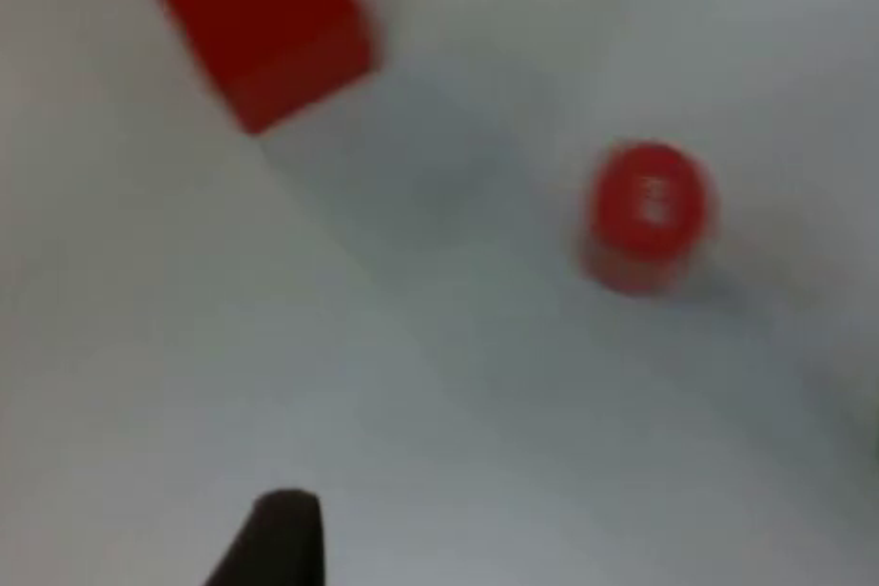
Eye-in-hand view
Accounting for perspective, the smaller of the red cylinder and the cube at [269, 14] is the red cylinder.
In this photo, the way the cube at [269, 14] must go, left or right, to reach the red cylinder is right.
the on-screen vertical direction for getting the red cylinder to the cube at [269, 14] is up
